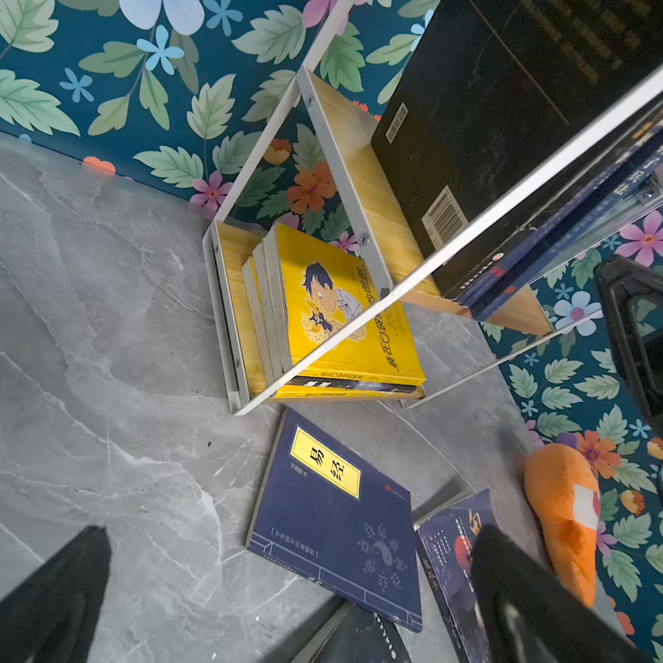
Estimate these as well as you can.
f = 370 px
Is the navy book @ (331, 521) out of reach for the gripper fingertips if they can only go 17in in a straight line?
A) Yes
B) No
B) No
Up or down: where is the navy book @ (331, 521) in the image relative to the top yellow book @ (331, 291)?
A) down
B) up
A) down
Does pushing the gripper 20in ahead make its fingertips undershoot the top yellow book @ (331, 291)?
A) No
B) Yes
A) No
